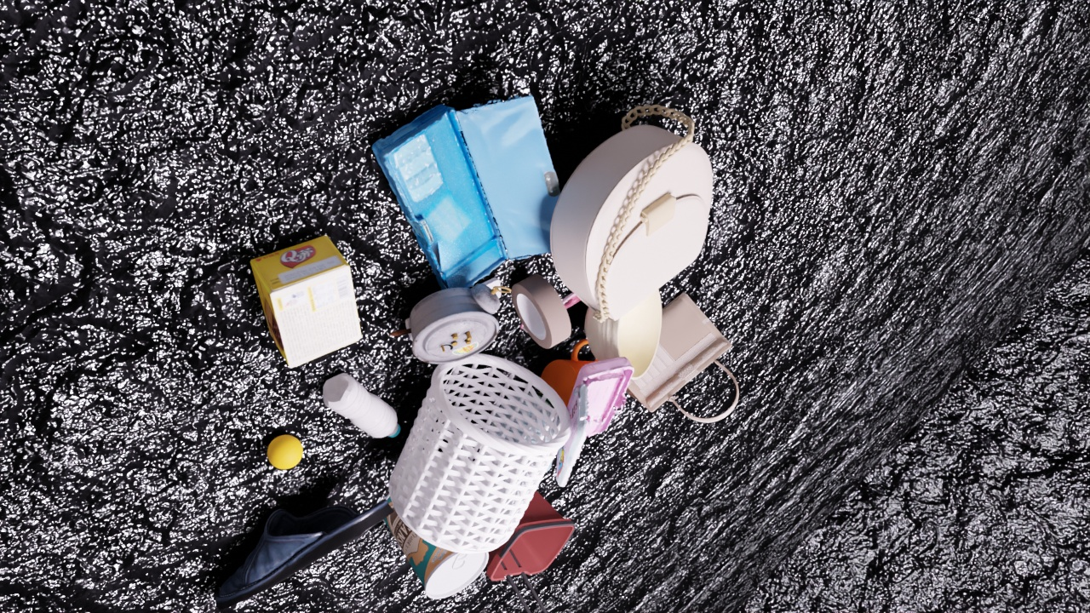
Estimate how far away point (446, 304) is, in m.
0.963
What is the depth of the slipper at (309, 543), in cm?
101.2
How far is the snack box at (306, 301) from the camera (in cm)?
80.2
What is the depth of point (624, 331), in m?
1.085
